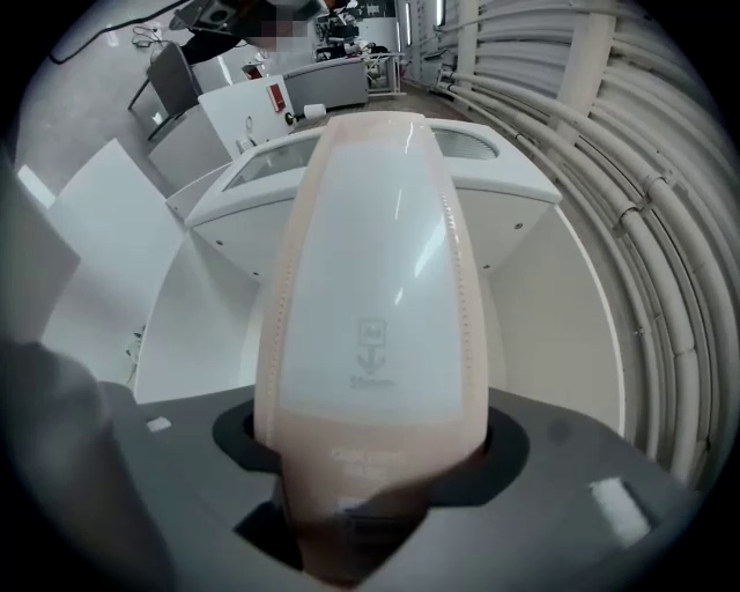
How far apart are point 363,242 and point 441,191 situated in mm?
52

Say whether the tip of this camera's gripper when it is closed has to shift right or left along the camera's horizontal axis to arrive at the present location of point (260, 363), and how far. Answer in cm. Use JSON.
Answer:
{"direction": "left", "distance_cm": 3.9}

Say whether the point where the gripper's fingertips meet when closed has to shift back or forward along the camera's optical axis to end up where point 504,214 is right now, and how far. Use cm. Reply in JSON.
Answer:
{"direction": "forward", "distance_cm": 10.3}

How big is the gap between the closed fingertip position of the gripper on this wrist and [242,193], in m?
0.31

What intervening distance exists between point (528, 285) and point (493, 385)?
0.21m

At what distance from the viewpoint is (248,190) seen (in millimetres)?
218

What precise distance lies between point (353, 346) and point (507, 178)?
0.28 m

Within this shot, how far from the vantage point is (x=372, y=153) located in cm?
9.3

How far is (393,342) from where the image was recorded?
6.4 cm

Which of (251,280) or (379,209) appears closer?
(379,209)

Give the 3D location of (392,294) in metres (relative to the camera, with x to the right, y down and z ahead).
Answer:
(0.009, 0.001, 0.068)

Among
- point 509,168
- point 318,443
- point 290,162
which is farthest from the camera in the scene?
point 290,162

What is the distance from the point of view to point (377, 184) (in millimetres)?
85

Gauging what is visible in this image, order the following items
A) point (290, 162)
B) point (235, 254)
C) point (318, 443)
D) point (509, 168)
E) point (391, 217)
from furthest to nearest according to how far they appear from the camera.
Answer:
point (235, 254) > point (290, 162) > point (509, 168) > point (391, 217) > point (318, 443)

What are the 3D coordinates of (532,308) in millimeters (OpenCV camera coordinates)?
(286, 27, 241)

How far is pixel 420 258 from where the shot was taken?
0.07m

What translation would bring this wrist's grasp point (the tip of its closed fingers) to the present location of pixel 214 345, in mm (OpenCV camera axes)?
(-340, 64, 196)

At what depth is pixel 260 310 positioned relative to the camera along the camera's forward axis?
1.372 ft

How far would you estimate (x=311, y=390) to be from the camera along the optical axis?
0.06m

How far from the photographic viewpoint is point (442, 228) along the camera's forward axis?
75mm

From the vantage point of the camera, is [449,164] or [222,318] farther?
[222,318]

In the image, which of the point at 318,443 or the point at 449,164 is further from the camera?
the point at 449,164

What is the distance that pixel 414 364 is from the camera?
6.1cm

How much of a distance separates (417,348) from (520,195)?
27.1 centimetres

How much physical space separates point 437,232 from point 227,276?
452 mm

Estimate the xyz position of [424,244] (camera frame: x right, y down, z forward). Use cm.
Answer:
(2.4, -2.1, 7.3)

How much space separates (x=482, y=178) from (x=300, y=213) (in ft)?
0.73
